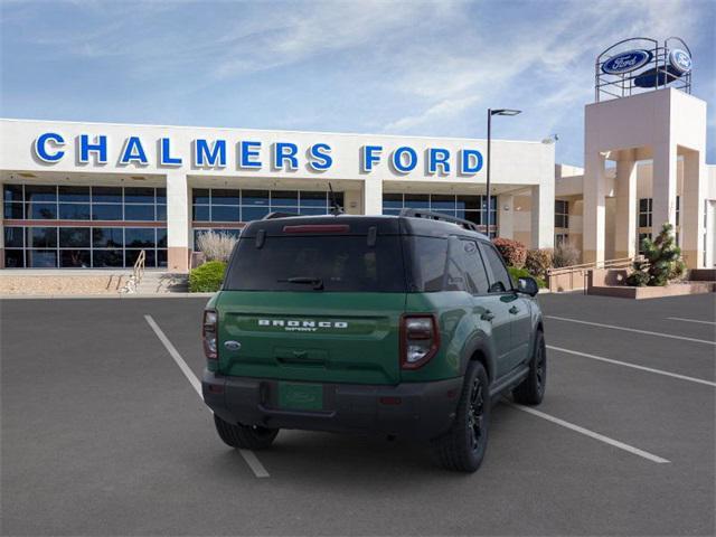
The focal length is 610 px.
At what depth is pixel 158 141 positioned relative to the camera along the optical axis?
29.5 metres

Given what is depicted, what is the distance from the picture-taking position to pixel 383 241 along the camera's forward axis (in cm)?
436

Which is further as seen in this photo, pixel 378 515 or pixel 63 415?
pixel 63 415

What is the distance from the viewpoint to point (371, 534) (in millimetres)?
3617

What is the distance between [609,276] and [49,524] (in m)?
24.8

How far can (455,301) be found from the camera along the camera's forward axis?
4.44 m

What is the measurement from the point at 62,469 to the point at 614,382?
21.2 feet

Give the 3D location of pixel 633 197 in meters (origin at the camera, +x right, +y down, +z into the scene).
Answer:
(15.87, -4.09, 35.19)

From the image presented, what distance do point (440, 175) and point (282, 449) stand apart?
28.6m

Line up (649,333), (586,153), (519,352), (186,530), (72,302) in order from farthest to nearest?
(586,153) > (72,302) > (649,333) > (519,352) > (186,530)

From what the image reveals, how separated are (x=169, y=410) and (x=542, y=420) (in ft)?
12.6

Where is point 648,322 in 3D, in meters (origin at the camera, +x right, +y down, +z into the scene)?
(6.95, 1.30, 14.64)

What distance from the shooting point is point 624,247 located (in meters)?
34.7

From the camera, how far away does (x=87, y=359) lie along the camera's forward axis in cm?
945

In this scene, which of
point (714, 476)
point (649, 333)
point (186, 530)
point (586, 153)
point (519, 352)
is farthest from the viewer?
point (586, 153)

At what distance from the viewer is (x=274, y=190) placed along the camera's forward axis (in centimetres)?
3581

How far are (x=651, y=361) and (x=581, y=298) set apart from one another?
520 inches

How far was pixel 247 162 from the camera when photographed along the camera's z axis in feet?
99.0

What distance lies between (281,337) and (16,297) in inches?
821

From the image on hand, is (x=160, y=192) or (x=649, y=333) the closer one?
(x=649, y=333)

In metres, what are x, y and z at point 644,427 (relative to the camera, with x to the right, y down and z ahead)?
(2.74, 1.52, 5.83)

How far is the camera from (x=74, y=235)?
110 feet

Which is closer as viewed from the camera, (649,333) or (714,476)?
(714,476)
